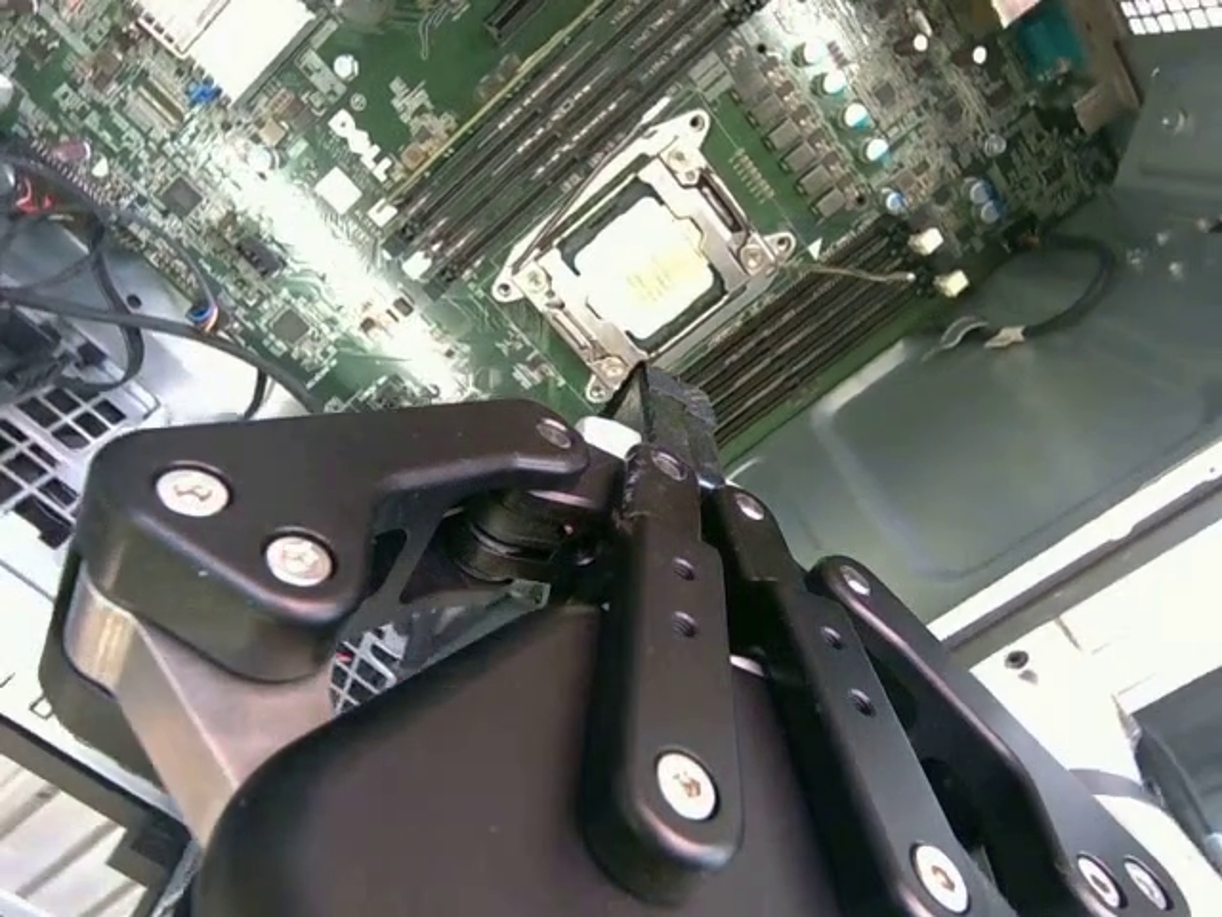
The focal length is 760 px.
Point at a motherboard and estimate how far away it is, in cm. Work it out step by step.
Position in the image: (440, 199)
Endpoints: (159, 227), (1047, 227)
Size in the image = 1047 - 159 = 888 px
True size ≈ 34.2 cm
Depth = focal length × true size / size in the image = 760 × 34.2 / 888 = 29.3 cm
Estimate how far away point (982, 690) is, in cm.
10.8
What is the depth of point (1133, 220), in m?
0.248
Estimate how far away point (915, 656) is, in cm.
10.9
